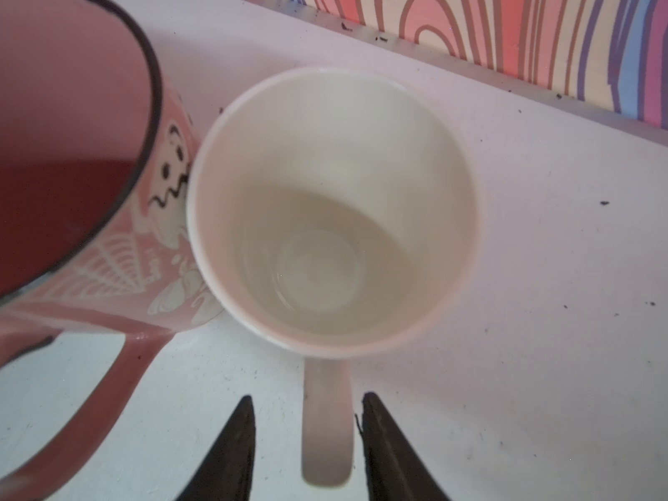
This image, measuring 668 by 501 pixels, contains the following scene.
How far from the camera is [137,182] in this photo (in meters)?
0.06

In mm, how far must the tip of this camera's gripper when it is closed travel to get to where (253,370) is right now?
74

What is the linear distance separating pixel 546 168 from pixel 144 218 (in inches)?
9.66

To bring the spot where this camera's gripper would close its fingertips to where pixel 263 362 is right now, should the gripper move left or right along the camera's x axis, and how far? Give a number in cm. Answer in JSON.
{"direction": "left", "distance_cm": 3.3}

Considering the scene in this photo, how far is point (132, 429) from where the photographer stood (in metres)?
0.14

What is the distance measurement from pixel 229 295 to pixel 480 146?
208 mm

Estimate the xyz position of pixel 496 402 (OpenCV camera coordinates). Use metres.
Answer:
(0.089, 0.078, 0.165)

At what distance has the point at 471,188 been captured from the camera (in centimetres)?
8.0

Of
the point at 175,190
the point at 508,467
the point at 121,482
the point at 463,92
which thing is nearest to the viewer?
the point at 175,190

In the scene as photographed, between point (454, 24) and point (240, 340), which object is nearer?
point (240, 340)

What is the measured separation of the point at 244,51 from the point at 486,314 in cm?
24.9

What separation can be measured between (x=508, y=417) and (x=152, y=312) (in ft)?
0.61

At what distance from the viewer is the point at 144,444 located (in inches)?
5.60

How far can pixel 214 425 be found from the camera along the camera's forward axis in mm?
148

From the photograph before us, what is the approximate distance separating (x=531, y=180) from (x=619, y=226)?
59mm

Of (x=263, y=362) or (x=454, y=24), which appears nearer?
(x=263, y=362)

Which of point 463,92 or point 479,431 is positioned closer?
point 479,431

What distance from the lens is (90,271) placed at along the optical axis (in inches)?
2.24

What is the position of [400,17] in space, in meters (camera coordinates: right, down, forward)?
(0.054, -0.182, 0.241)

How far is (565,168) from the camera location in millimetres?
211

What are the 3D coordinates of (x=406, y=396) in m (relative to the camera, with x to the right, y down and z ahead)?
(0.040, 0.076, 0.162)

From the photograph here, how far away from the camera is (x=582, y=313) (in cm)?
18.4

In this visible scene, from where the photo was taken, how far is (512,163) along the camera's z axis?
0.685 ft

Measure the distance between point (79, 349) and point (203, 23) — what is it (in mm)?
245

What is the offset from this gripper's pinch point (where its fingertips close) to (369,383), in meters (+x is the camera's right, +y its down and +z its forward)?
(0.028, 0.020, 0.067)

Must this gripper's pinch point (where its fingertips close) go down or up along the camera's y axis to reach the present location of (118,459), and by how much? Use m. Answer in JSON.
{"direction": "down", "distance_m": 0.054}

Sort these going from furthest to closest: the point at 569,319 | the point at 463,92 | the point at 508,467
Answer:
the point at 463,92
the point at 569,319
the point at 508,467
